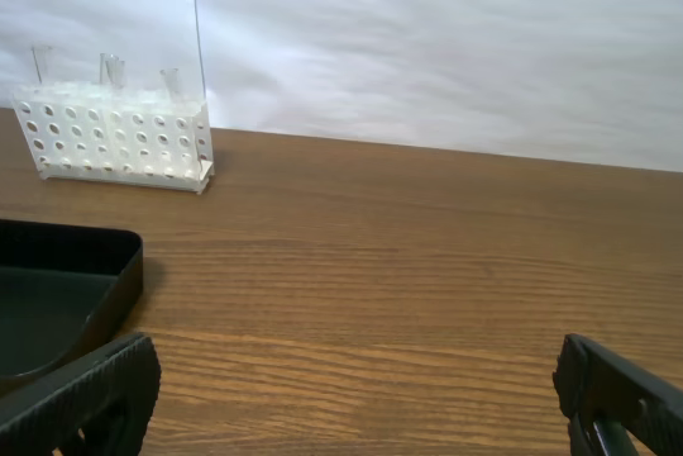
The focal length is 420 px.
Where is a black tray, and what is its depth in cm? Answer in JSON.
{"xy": [47, 278], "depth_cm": 33.2}
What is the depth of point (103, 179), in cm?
45.2
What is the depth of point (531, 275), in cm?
40.3
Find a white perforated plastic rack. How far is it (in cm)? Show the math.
Pixel: (111, 133)
Opposite edges: (15, 110), (208, 129)
Size in the image = √((208 − 15)² + (129 − 110)²) = 194 px
Actual size ≈ 18.6 cm
Depth = focal length × actual size ÷ size in the image = 420 × 18.6 ÷ 194 = 40.3 cm
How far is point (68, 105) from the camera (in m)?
0.408
